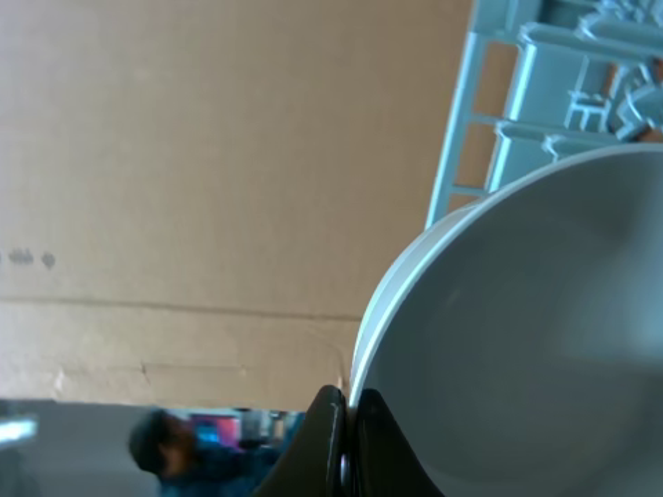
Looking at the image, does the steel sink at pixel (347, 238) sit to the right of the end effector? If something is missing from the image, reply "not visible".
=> not visible
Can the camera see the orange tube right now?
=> no
